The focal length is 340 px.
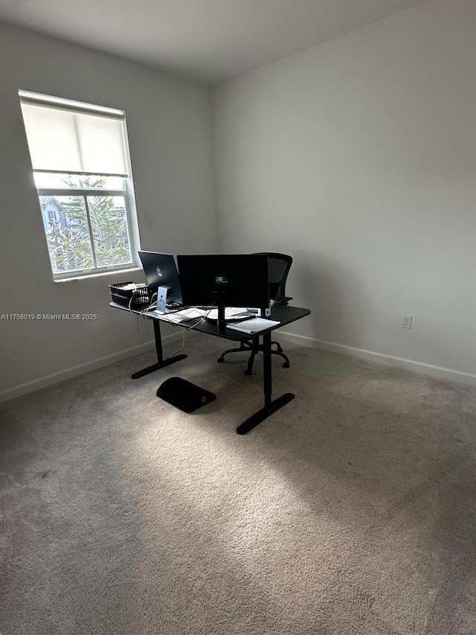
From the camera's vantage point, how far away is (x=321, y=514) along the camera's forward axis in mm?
1647

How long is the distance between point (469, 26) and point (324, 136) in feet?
3.83

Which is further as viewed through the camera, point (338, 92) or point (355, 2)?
point (338, 92)

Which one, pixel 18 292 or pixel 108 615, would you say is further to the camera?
pixel 18 292

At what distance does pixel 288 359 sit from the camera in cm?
337

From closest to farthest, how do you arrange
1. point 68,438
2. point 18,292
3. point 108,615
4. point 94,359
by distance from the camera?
point 108,615 → point 68,438 → point 18,292 → point 94,359

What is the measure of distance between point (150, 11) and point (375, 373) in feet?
10.6

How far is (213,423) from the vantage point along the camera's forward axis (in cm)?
240

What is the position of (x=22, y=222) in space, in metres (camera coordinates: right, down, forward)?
(-1.70, -0.74, 2.71)

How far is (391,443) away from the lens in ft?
6.95

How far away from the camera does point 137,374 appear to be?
10.4 ft

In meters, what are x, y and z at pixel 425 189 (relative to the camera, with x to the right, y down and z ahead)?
(1.46, -1.00, 2.69)

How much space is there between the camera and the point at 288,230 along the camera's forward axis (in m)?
3.61

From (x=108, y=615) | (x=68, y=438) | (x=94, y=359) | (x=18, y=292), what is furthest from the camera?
(x=94, y=359)

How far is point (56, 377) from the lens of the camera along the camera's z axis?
10.1 ft

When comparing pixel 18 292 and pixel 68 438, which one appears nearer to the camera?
pixel 68 438

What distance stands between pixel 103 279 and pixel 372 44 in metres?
2.98

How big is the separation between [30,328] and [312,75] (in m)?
3.30

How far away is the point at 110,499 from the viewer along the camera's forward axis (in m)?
1.79

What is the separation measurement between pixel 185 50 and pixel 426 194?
2358 millimetres

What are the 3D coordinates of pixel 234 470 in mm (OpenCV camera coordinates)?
(-19, 866, 1952)

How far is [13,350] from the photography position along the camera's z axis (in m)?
2.81

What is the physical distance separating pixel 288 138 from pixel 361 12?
107 cm
